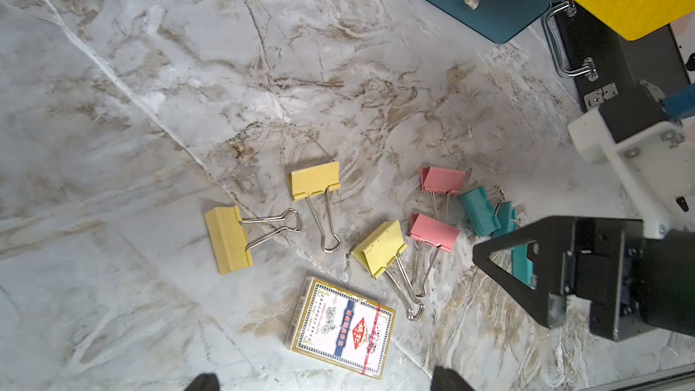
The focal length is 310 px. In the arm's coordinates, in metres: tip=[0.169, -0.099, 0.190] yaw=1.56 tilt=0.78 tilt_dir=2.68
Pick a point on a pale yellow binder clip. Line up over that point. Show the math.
Pale yellow binder clip: pixel (315, 180)
Where the gripper would land: (241, 321)
Gap right in the picture ≈ 0.061 m
Gap up in the picture ≈ 0.117 m
Picture right, in the arm's axes = (cos(yaw), sin(yaw)) = (cos(1.56), sin(1.56)) = (0.011, 1.000)
Picture up, in the arm's axes = (-sin(yaw), cos(yaw)) = (-1.000, 0.011)
Move = gap right × picture right + gap up × picture up = 0.061 × (0.011, 1.000) + 0.117 × (-1.000, 0.011) = (-0.116, 0.062) m
New position = tip + move = (0.169, -0.099) + (-0.116, 0.062) = (0.053, -0.037) m
Distance to move = √((-0.116)² + 0.062²) = 0.132 m
Lined up to begin with (within 0.02 m)? 0.132 ≥ 0.02, so no
